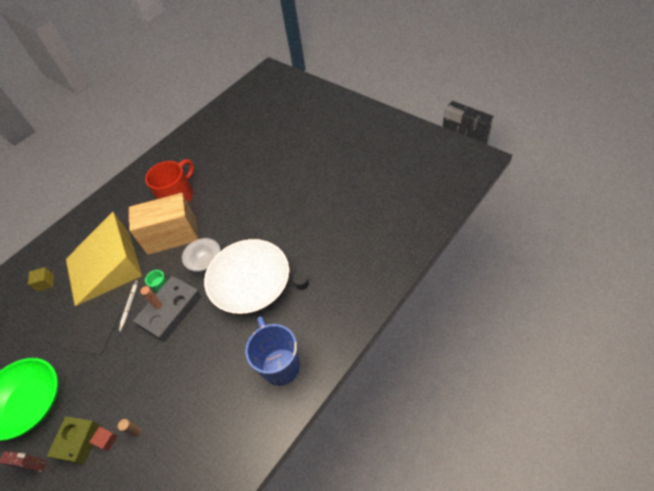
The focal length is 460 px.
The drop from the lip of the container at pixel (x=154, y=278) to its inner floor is 24 millimeters.
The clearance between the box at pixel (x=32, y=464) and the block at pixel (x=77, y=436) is 18 millimeters.
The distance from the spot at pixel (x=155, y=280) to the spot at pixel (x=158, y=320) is 111 millimeters.
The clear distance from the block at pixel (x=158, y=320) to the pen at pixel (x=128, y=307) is 32 millimeters.
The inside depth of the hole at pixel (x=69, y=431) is 18 millimeters.
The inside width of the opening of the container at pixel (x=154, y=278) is 34 millimeters.
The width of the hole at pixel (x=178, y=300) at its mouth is 25 millimeters.
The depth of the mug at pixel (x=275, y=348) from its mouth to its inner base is 90 millimeters.
